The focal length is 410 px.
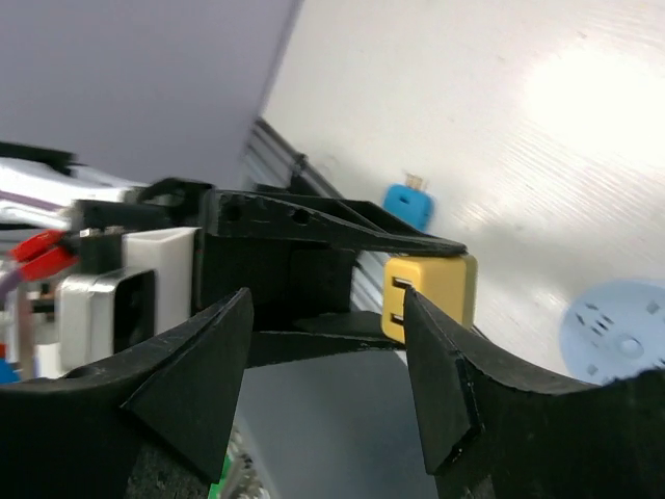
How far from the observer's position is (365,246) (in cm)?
19.9

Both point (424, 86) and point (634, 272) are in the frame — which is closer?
point (634, 272)

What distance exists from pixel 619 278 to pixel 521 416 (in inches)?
13.78

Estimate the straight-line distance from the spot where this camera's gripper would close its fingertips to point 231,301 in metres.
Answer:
0.037

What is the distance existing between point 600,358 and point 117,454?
35.2 cm

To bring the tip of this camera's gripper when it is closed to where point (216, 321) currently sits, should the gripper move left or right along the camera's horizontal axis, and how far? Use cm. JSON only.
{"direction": "left", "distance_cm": 2.7}

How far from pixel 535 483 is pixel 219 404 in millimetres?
82

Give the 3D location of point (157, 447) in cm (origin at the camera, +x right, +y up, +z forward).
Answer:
(-3.4, -3.7, 7.4)

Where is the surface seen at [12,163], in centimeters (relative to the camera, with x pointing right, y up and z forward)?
(-31.7, 8.1, 39.0)

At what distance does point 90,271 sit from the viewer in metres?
0.165

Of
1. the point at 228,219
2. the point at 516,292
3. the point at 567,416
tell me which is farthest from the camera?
the point at 516,292

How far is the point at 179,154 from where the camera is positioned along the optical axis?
0.753m

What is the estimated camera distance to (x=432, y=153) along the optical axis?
0.481m

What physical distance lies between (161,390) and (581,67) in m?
0.423

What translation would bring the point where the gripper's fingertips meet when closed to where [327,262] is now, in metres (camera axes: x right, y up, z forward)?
(-0.002, 0.009, 0.097)

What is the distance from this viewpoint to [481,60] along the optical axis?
43.6cm

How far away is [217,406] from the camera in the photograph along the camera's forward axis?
0.353ft

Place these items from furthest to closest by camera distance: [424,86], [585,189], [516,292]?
[424,86]
[516,292]
[585,189]

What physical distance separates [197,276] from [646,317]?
0.311 meters

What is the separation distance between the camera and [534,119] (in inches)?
15.41

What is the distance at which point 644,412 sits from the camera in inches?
1.34

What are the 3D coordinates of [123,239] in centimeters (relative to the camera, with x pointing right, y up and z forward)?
(-9.5, 0.3, 17.7)

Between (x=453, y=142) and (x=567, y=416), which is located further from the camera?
(x=453, y=142)

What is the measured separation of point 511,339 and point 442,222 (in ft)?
0.478

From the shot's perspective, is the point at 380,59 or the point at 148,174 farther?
the point at 148,174

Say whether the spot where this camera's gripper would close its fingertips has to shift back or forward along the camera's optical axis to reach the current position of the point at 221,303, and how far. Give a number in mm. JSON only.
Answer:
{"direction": "back", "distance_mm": 24}

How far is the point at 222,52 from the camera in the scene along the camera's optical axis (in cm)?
69.1
